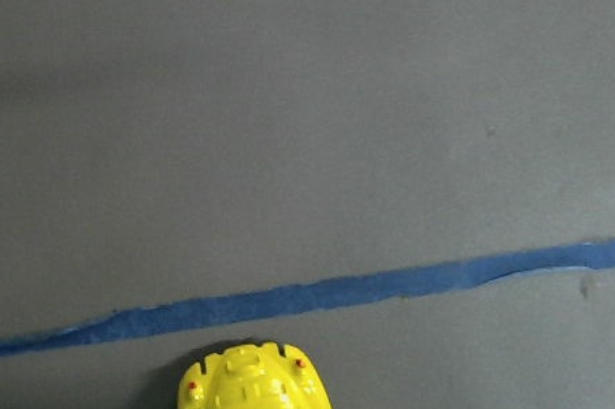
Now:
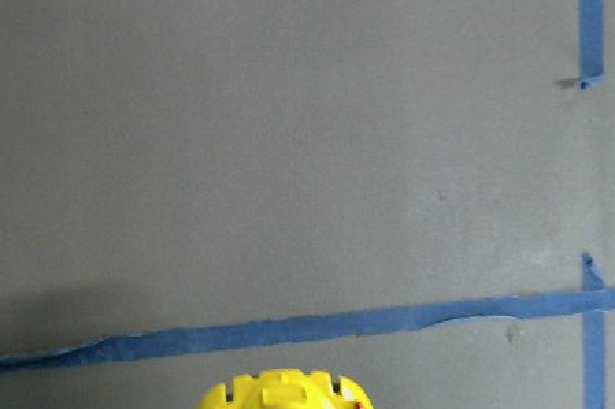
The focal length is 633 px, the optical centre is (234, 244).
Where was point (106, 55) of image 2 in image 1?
[95, 0]
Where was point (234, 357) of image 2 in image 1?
[261, 328]
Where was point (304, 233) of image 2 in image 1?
[331, 183]
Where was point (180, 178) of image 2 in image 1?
[186, 131]
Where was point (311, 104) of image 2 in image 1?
[329, 37]
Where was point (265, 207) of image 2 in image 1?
[284, 157]
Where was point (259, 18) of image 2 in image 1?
out of view
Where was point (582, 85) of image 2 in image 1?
out of view
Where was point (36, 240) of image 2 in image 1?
[33, 209]
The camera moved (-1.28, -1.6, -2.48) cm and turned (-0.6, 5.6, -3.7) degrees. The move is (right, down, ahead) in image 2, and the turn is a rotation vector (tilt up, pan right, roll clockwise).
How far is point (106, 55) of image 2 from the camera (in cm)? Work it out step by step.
Match in image 1: (95, 0)
Lens distortion: small
With the camera's turn undone = (95, 0) rotated by (0.6, -5.6, 3.7) degrees = (45, -25)
Shift in y = -25 - 55 = -80 px
Pixels from centre = -25 - 244 = -269 px
Depth = (focal length * move down - pixels from centre * move ahead) / shift = (633 * (-1.6) - (-269) * (-2.48)) / (-80) = (-1012.8 - 667.12) / (-80) = -1679.92 / (-80) = 21.0 cm
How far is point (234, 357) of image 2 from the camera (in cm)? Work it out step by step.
Match in image 1: (261, 328)
Lens distortion: small
With the camera's turn undone = (261, 328) rotated by (0.6, -5.6, 3.7) degrees = (194, 321)
Shift in x = 194 - 234 = -40 px
Pixels from centre = 194 - 234 = -40 px
Depth = (focal length * move right - pixels from centre * move ahead) / shift = (633 * (-1.28) - (-40) * (-2.48)) / (-40) = (-810.24 - 99.2) / (-40) = -909.44 / (-40) = 22.7 cm
